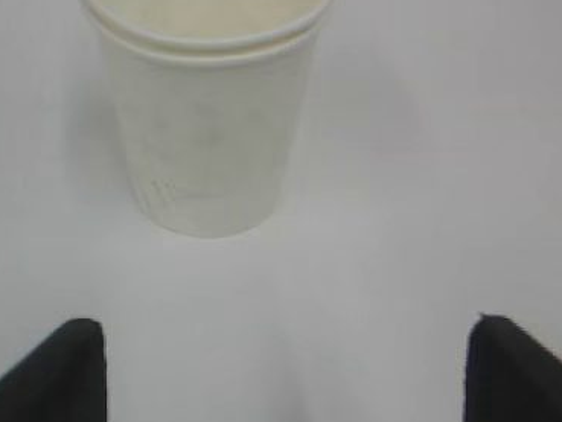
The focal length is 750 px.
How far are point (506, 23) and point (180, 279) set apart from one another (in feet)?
0.68

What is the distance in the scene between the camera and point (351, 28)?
0.34 meters

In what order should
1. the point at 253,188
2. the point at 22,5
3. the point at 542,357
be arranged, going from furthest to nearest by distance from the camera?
the point at 22,5
the point at 253,188
the point at 542,357

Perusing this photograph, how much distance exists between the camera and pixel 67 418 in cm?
10.1

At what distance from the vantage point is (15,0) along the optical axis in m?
0.34

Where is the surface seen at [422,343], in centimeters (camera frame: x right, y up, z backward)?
(4.3, -4.1, -23.3)

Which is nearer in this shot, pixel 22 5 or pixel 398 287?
pixel 398 287

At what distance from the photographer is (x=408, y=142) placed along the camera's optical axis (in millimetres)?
293

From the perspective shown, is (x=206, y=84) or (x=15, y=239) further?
(x=15, y=239)

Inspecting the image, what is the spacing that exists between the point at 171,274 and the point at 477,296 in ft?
0.33

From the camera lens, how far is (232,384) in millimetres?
220

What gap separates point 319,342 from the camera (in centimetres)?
23.1

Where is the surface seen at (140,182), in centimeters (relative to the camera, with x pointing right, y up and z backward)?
(-4.6, 0.9, -24.4)

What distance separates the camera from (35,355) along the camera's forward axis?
104 mm

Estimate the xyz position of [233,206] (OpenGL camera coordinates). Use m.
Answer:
(-0.015, 0.002, -0.244)

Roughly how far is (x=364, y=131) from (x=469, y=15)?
100 mm

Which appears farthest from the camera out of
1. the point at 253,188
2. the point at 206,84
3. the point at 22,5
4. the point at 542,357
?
the point at 22,5

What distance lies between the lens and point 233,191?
237 millimetres

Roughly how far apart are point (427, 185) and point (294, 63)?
96mm

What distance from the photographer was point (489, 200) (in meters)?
0.28

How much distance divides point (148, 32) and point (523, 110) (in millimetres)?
182

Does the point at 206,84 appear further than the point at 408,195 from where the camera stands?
No

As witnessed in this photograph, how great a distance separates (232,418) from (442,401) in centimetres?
6.1
